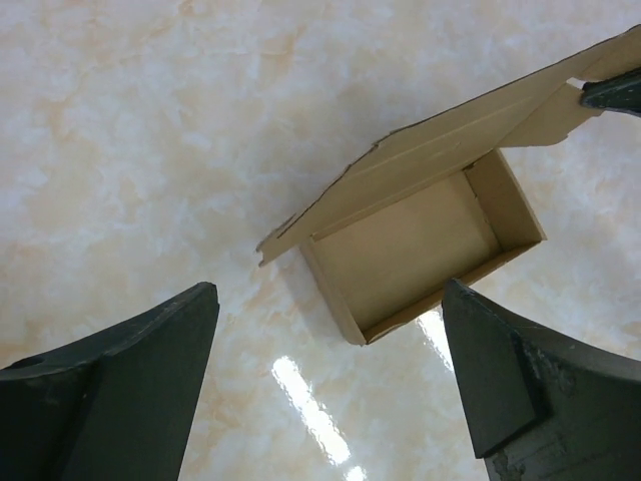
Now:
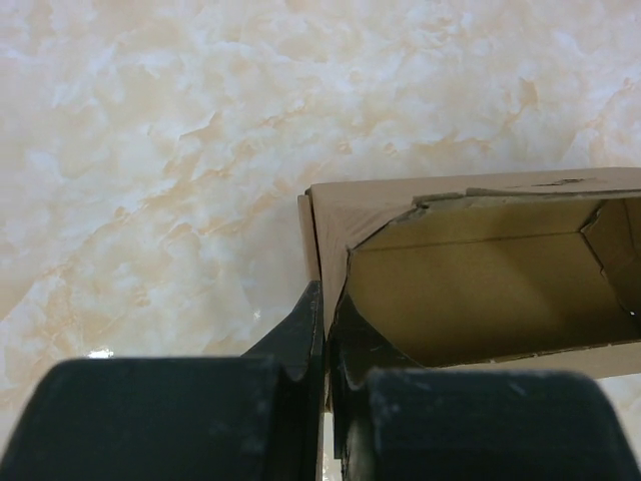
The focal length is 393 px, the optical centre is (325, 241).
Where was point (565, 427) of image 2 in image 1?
on the gripper
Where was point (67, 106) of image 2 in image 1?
[168, 253]
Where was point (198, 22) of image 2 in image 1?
[239, 164]
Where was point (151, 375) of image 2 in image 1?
on the gripper
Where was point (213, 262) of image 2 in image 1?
[302, 332]
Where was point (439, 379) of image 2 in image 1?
on the gripper
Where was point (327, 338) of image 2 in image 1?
on the gripper
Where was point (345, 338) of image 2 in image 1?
on the gripper
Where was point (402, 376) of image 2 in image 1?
on the gripper
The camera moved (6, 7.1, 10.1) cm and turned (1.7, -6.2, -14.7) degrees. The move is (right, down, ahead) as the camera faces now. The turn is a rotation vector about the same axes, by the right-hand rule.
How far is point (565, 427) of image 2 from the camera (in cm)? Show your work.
Match in image 1: it moves with the camera, so can't triangulate
Estimated depth ≈ 3.0 cm
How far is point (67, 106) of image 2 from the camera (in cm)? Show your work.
Match in image 1: (168, 253)
Lens distortion: small
Corrected for the turn = (168, 253) rotated by (-1.7, 6.2, 14.7) degrees = (216, 230)
Parallax in x = 216 - 67 = 149 px
Pixels from centre = 216 - 325 = -109 px
Depth = (focal length × move right - pixels from centre × move ahead) / parallax = (393 × 6 - (-109) × 10.1) / 149 = (2358 - (-1100.9)) / 149 = 3458.9 / 149 = 23.2 cm
